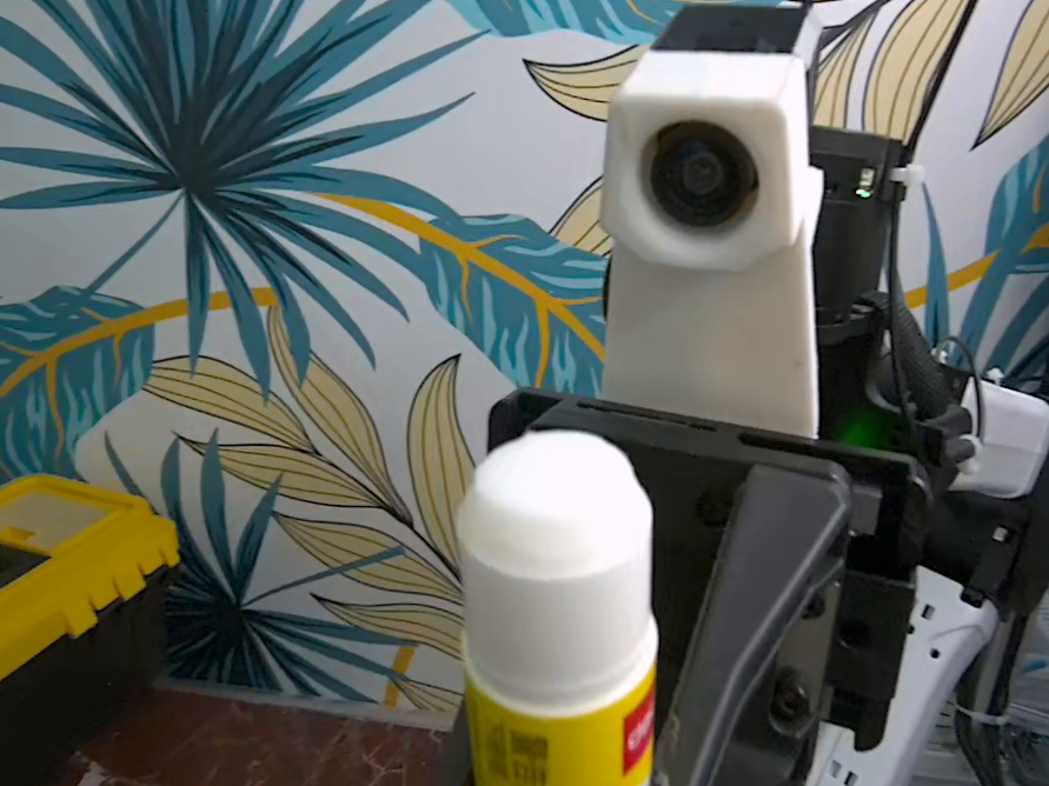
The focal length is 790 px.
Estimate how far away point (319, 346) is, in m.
0.722
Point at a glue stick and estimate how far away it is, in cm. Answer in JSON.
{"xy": [555, 521], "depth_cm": 8.5}
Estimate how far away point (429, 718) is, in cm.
77.6
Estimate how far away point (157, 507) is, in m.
0.796
